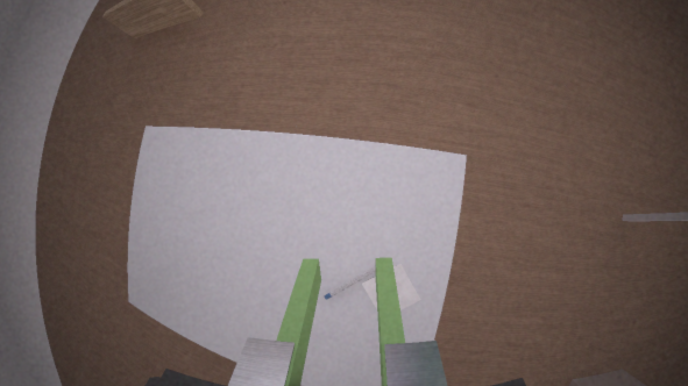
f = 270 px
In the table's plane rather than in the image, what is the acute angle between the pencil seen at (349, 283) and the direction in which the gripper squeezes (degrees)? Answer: 32 deg
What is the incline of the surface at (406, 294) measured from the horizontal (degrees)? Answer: 0 deg
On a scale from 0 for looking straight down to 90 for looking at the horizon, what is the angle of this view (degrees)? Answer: 12 deg
